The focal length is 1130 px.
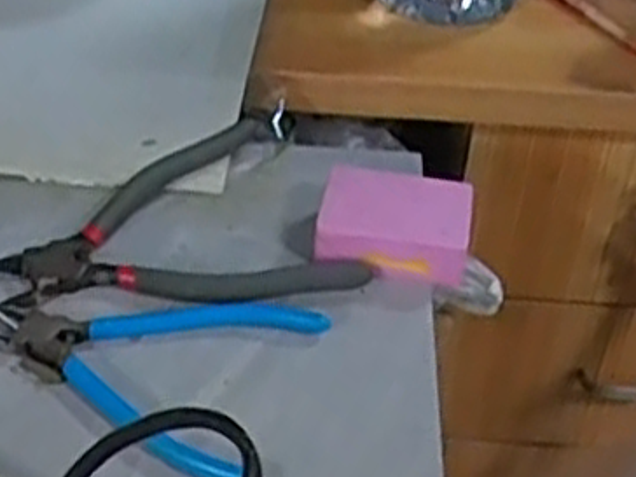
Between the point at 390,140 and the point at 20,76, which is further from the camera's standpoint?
the point at 390,140

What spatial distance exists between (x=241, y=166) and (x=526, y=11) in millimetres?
287

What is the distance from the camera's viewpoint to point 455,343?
88.3 cm

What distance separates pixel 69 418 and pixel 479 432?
1.681ft

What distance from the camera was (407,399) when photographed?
1.621ft

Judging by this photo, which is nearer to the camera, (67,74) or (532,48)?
(67,74)

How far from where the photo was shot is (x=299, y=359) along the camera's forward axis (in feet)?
1.692

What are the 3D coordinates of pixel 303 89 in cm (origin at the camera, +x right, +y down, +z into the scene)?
(-0.9, -9.4, 71.6)

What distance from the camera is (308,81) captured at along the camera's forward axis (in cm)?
71.0

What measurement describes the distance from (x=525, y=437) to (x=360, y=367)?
0.439m

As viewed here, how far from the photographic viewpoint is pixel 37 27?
2.379 feet

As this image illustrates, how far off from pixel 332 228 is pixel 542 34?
31.7 centimetres

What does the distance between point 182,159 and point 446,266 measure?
0.557 feet

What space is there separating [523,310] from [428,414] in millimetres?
379

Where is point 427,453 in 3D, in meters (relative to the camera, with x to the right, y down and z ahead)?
(0.045, 0.089, 0.467)

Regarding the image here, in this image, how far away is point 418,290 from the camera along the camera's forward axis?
1.798ft

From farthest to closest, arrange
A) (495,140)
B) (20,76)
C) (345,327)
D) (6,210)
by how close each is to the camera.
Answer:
(495,140) → (20,76) → (6,210) → (345,327)

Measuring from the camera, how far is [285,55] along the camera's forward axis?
0.723 m

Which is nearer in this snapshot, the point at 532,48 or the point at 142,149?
the point at 142,149

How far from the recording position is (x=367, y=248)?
55.0 centimetres

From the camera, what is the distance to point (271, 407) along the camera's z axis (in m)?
0.486

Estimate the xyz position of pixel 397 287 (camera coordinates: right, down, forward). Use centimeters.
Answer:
(3.9, 2.4, 55.1)

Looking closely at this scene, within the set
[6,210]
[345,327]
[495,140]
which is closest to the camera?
[345,327]
